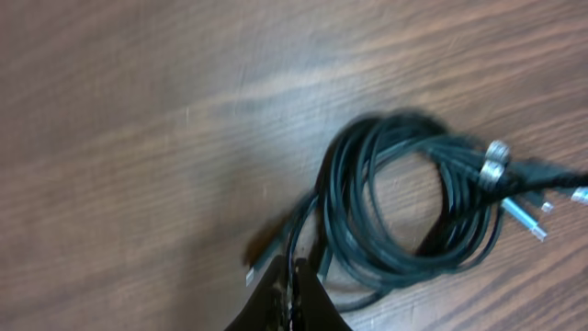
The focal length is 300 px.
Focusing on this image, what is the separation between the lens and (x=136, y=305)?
174 mm

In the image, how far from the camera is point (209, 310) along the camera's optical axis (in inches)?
6.93

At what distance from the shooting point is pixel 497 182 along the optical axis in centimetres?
16.5

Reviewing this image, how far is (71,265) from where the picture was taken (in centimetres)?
17.2

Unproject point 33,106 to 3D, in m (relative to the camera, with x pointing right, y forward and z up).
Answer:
(-0.153, 0.173, 0.035)

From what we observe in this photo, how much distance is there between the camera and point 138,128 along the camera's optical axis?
0.176 m

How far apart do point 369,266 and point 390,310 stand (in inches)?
1.64

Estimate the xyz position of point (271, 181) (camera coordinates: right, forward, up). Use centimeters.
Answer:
(-1.4, 18.0, -0.9)

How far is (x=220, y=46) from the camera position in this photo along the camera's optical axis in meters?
0.180

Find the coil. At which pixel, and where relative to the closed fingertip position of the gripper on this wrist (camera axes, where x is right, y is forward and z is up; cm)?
(395, 202), offset (6.3, 8.8, 1.1)

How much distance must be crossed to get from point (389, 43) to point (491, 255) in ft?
0.485

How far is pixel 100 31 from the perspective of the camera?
176mm

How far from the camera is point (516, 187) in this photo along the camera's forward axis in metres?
0.160

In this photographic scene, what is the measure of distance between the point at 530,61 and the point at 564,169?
0.073m

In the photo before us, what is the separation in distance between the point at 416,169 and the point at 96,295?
0.205 meters
